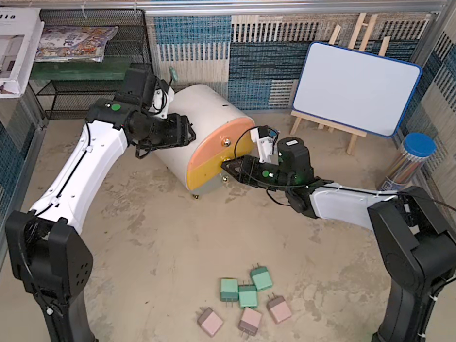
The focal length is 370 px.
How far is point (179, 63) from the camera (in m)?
1.12
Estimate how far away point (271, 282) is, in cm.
86.2
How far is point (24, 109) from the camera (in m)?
1.18
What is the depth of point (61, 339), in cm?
58.6
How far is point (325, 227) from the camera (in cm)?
97.0
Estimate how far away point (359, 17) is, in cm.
98.5
